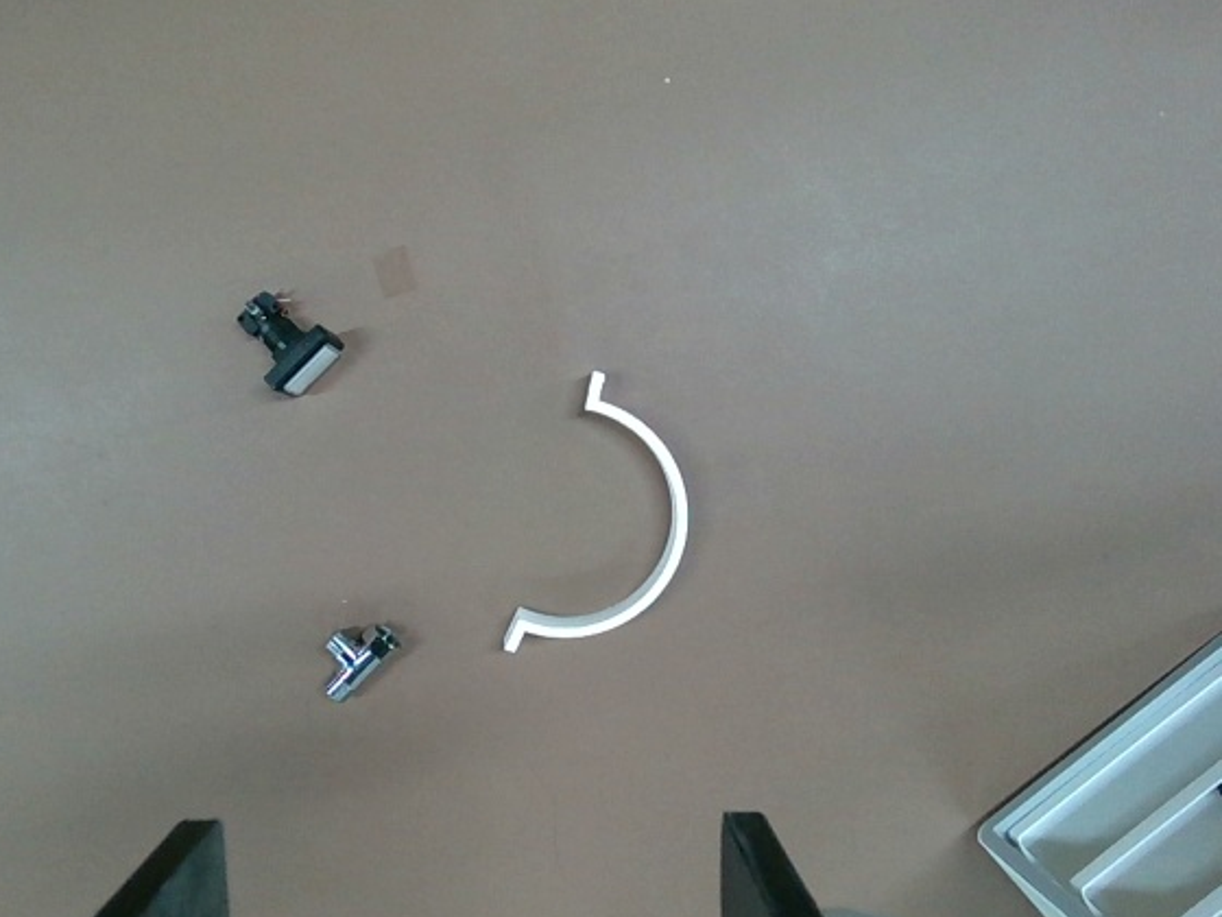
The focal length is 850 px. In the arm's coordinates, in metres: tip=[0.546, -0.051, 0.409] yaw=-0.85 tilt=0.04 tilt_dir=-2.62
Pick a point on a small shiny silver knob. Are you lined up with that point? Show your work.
Small shiny silver knob: at (356, 660)
Going straight down, the gripper lands at: (520, 531)
Offset right in the picture ≈ -0.111 m
Offset up in the picture ≈ -0.082 m
Picture right, in the arm's axes = (cos(yaw), sin(yaw)) = (cos(-0.85), sin(-0.85)) = (0.660, -0.751)
Picture up, in the arm's axes = (-sin(yaw), cos(yaw)) = (0.751, 0.660)
Move = offset right × picture right + offset up × picture up = -0.111 × (0.660, -0.751) + (-0.082) × (0.751, 0.660) = (-0.135, 0.029) m
Target = tip + move = (0.546, -0.051) + (-0.135, 0.029) = (0.411, -0.022) m
Length of the move = √((-0.135)² + 0.029²) = 0.138 m
Lined up (within 0.02 m)? 0.138 ≥ 0.02, so no
